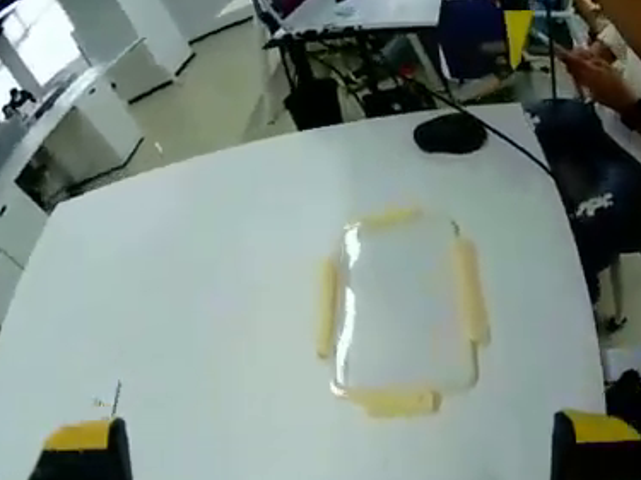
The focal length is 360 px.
1. Is the surface at x=202, y=122 nearer to the camera than the surface at x=482, y=19, or the other way round? Reply in plain English.
The surface at x=482, y=19 is closer.
2. Depth reading at the surface at x=190, y=115? Reply in plain English.
I'd estimate 2587 millimetres.
3. is the surface at x=356, y=434 further away than 100 millimetres from cam
yes
4. Estimate depth: the surface at x=178, y=316. Reply in plain English.
Maybe 441 millimetres.
5. From the camera, how far is the surface at x=511, y=313? Reply in plain English.
Roughly 300 millimetres from the viewpoint.
6. How far does the surface at x=178, y=316 sit from the surface at x=482, y=19? Reply in plain English.
It's about 1547 millimetres.
